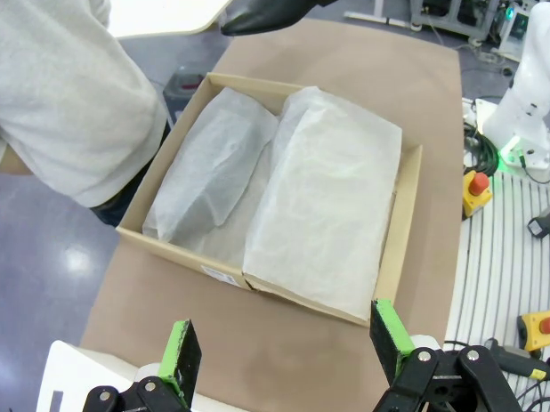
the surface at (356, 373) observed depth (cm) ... 41.9
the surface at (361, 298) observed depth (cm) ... 42.3
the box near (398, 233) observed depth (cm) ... 46.3
